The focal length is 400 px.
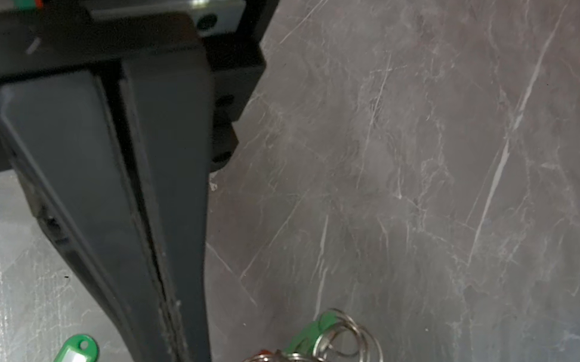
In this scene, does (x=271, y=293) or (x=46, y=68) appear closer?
(x=46, y=68)

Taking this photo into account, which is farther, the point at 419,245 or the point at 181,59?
the point at 419,245

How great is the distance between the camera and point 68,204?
0.238 feet

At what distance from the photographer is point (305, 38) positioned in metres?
0.407

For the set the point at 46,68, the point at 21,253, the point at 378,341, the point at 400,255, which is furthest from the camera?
the point at 400,255

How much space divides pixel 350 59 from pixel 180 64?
34.0cm

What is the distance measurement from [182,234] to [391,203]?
28.3cm

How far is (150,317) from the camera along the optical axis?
0.261 feet

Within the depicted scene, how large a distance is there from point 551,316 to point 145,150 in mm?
361

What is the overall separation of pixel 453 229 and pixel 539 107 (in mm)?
172

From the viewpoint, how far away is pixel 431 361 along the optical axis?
0.974 ft

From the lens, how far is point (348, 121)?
14.80 inches

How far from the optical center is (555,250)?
0.378m

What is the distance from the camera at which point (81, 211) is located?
2.91 inches

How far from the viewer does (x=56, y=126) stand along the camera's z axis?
0.240 feet

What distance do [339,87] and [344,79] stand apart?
1.1 cm

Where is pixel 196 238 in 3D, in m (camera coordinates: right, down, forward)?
(-0.021, 0.012, 0.087)

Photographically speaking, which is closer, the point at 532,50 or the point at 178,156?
the point at 178,156

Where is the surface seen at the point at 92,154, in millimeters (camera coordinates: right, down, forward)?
(-40, -5, 76)

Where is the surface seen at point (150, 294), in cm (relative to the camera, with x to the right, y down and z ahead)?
(-3.0, 2.2, 8.0)

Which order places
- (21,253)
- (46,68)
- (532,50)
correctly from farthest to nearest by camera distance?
(532,50)
(21,253)
(46,68)

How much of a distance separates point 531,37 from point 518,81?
0.066 metres

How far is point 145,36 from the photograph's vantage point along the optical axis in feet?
0.287
